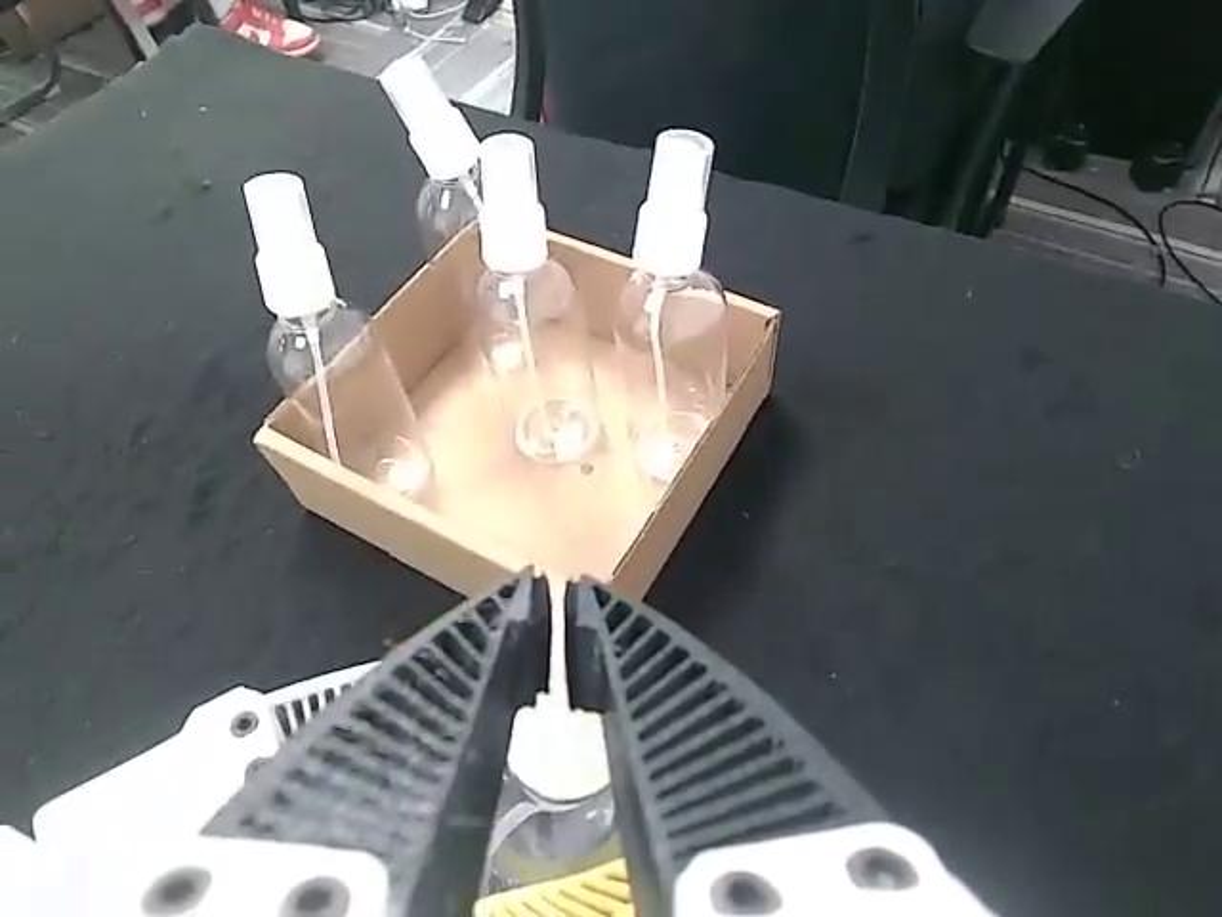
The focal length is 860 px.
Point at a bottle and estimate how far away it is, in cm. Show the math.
Pixel: (329, 362)
Edge pixels: (272, 369), (368, 322)
Apparent size = √((368 - 272)² + (369 - 322)²) = 107 px
True size ≈ 3.6 cm
Distance from the camera = focal length · true size / apparent size = 860 · 3.6 / 107 = 28.9 cm
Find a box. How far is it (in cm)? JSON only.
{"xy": [503, 514], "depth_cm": 34.4}
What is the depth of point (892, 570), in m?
0.320
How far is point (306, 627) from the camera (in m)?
0.329
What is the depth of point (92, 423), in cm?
39.4
